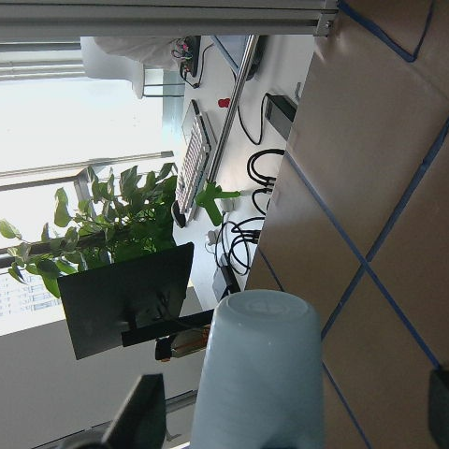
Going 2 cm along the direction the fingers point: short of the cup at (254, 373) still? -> yes
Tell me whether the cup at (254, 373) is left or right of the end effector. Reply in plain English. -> The cup at (254, 373) is positioned to the gripper's left.
